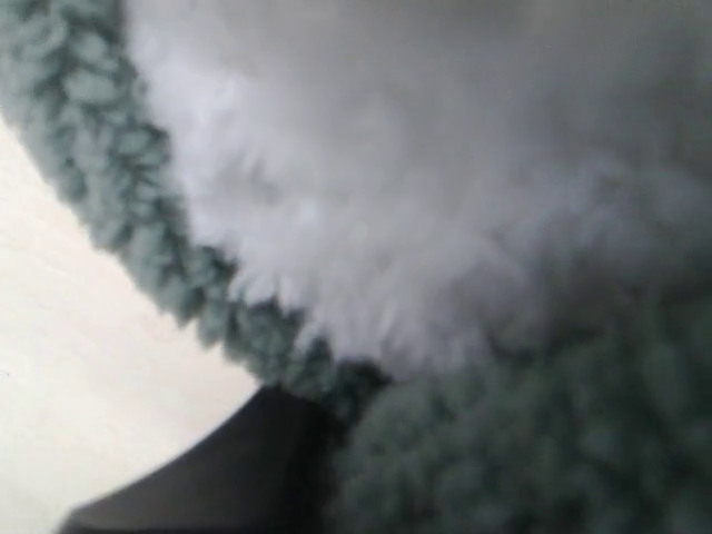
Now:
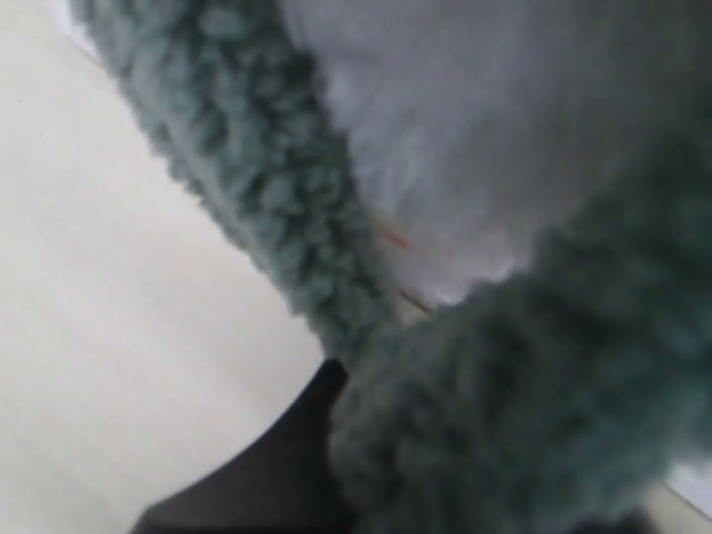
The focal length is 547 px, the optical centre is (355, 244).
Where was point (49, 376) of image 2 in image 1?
out of view
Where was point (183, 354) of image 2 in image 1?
out of view
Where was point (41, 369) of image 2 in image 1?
out of view
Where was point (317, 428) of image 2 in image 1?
on the gripper
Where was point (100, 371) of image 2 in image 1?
out of view
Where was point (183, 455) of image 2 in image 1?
out of view
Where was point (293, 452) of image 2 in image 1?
on the gripper
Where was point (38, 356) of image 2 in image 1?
out of view
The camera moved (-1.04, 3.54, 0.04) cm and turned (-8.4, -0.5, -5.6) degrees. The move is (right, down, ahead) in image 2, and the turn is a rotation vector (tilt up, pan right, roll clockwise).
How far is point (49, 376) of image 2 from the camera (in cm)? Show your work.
Same point in image 1: out of view, so can't triangulate
Depth ≈ 15.6 cm
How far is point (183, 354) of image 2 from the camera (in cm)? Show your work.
Same point in image 1: out of view, so can't triangulate
Depth ≈ 14.9 cm
